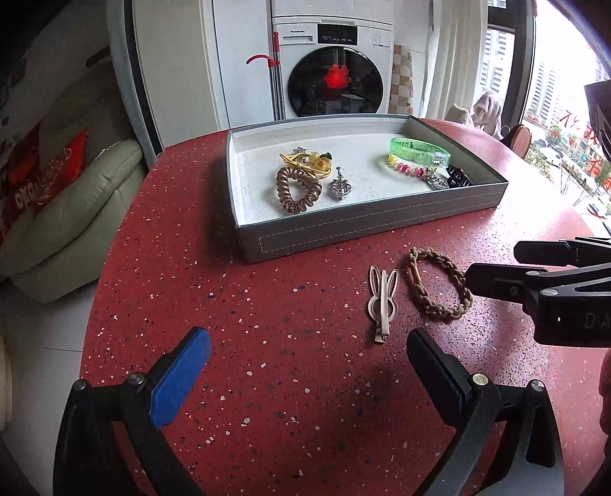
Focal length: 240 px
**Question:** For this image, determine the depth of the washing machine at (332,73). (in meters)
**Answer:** 0.855 m.

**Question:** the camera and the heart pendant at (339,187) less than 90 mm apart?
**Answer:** No.

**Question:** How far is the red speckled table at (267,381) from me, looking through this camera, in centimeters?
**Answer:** 11.5 cm.

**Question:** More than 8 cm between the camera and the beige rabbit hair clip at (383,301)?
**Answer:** Yes.

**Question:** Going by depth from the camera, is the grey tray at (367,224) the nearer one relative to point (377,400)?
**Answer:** No.

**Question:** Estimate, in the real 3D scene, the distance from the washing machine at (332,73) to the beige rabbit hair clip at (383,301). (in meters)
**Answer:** 1.168 m.

